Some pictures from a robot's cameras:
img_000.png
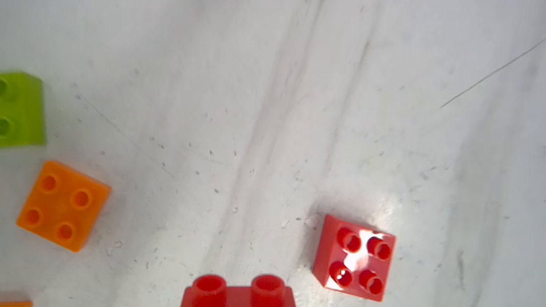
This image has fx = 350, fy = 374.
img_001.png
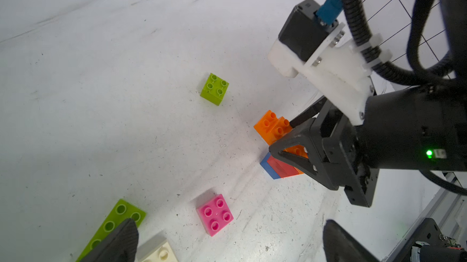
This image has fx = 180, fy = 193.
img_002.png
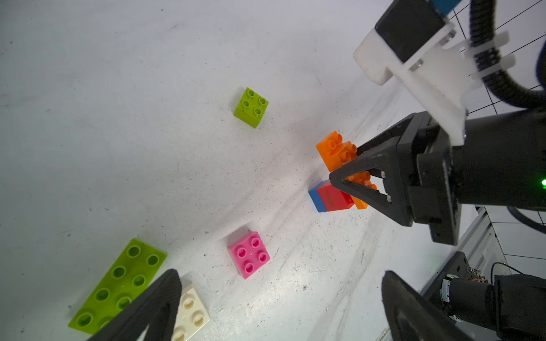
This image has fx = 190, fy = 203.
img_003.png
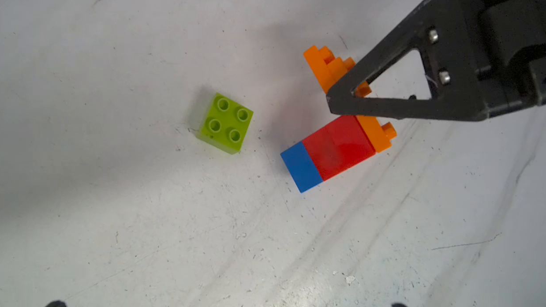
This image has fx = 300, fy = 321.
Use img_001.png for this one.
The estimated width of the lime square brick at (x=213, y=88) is 3.2 centimetres.
